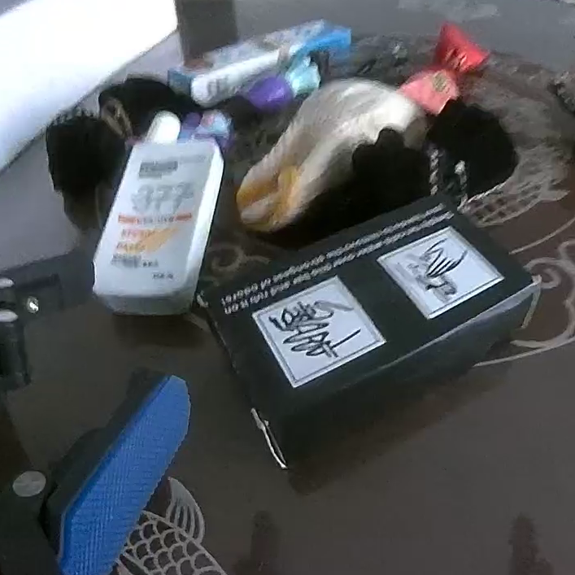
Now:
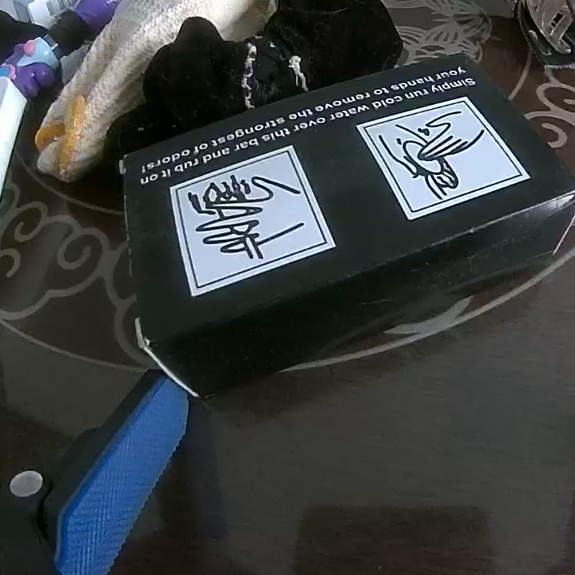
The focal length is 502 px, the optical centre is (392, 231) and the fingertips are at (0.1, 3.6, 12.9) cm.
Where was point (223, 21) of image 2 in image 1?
[401, 131]
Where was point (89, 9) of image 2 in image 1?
[259, 98]
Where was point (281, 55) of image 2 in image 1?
[450, 161]
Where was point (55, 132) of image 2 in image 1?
[267, 191]
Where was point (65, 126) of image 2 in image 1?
[279, 188]
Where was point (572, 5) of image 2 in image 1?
out of view
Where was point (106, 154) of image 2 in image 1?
[312, 214]
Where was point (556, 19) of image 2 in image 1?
out of view
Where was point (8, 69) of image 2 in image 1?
[192, 133]
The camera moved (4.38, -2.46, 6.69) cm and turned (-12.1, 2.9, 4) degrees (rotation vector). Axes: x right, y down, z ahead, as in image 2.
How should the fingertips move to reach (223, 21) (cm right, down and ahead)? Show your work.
Match in image 1: (401, 131)
Lens distortion: too large to triangulate
Depth: about 15.9 cm
Right of the camera: about -6.0 cm
Down from the camera: about -7.4 cm
Offset = (right, down, depth) - fingertips = (-6.0, -7.4, 15.9) - (0.1, 3.6, 12.9) = (-6.1, -11.0, 3.0) cm
Would the fingertips close on that exact spot? no
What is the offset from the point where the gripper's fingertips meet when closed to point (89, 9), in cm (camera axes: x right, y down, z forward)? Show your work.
Match in image 1: (259, 98)
Lens distortion: too large to triangulate
Depth: about 18.8 cm
Right of the camera: about -14.3 cm
Down from the camera: about -10.5 cm
Offset = (right, down, depth) - fingertips = (-14.3, -10.5, 18.8) - (0.1, 3.6, 12.9) = (-14.4, -14.1, 5.9) cm
Would the fingertips close on that exact spot? no
